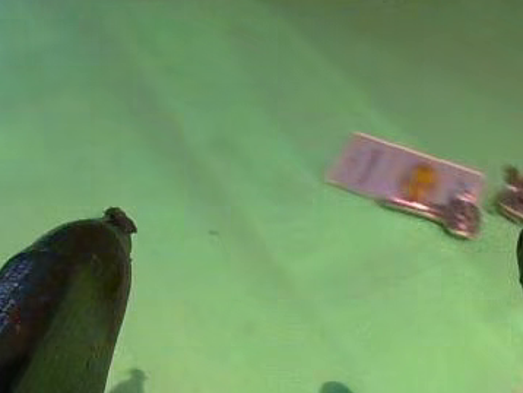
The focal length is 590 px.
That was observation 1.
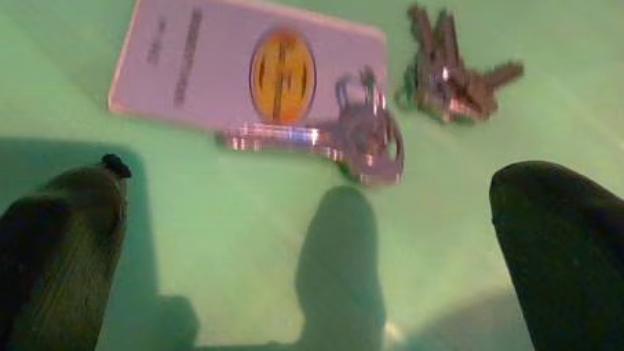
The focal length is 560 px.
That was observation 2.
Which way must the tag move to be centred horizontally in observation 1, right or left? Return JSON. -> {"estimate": "left"}
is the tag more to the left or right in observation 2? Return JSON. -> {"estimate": "left"}
